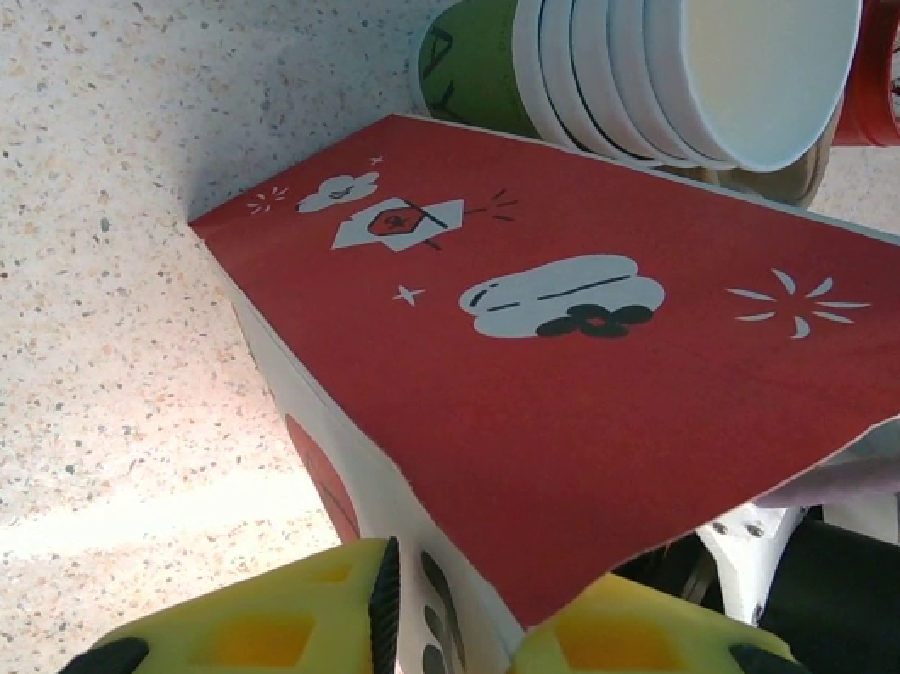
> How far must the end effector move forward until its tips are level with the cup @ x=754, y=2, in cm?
The cup @ x=754, y=2: 18.0cm.
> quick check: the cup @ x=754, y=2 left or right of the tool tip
Looks like right.
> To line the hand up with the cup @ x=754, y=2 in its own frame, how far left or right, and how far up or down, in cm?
The gripper should go 10.5cm to the right and 7.0cm up.
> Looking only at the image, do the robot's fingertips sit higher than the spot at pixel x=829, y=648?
Yes.
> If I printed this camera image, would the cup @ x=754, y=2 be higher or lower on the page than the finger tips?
The cup @ x=754, y=2 is higher in the camera image.
